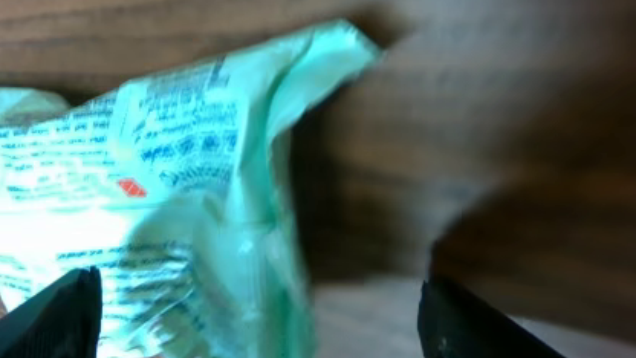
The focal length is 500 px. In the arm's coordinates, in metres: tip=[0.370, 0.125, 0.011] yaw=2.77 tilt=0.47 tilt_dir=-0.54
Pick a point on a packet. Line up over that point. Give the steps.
Packet: at (132, 185)
Spot straight below the gripper: (270, 284)
Error right in the image ≈ -0.032 m
Error up in the image ≈ 0.016 m
Image right, in the arm's axes = (cos(yaw), sin(yaw)) = (cos(2.77), sin(2.77)) = (-0.932, 0.363)
Image up, in the arm's axes = (-sin(yaw), cos(yaw)) = (-0.363, -0.932)
Move = error right × image right + error up × image up = -0.032 × (-0.932, 0.363) + 0.016 × (-0.363, -0.932) = (0.024, -0.027) m
Target = tip + move = (0.370, 0.125) + (0.024, -0.027) = (0.394, 0.098) m
Length of the move = √(0.024² + (-0.027)²) = 0.036 m
Lined up before moving (within 0.02 m)? 0.036 ≥ 0.02, so no
